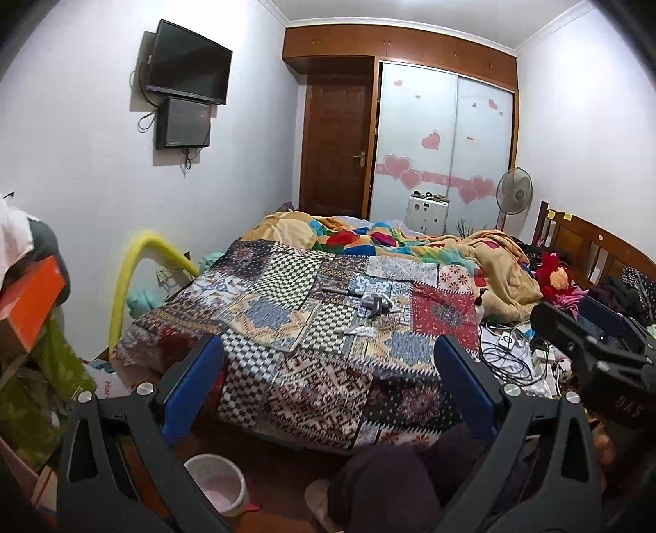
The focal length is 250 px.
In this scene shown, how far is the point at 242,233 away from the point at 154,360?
69.52 inches

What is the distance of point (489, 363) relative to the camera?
57.6 cm

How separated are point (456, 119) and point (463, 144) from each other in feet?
0.863

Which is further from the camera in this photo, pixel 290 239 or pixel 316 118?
pixel 316 118

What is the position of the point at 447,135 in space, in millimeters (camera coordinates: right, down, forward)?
(1175, -1278, 2045)

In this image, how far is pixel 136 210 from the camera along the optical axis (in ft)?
3.226

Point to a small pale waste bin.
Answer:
[215,481]

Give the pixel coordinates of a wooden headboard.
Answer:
(591, 245)

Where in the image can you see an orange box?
[29, 303]

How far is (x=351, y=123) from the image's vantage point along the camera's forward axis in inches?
106.95

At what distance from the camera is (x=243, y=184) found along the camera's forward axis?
201.4 centimetres

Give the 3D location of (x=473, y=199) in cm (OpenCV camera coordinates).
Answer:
(148.8, -67.3, 221.6)

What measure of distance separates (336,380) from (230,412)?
261mm

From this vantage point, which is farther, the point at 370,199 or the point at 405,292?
the point at 370,199

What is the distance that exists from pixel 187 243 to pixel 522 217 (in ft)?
9.139

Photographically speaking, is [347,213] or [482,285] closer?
[482,285]

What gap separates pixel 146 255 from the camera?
109.3 centimetres

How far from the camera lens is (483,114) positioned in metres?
1.866

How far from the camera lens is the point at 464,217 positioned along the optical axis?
7.550 ft

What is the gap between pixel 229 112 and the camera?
60.77 inches

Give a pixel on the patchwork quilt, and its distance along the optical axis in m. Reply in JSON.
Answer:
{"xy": [287, 328], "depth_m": 0.631}

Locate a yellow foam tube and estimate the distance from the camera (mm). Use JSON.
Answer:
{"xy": [124, 277], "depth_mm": 927}
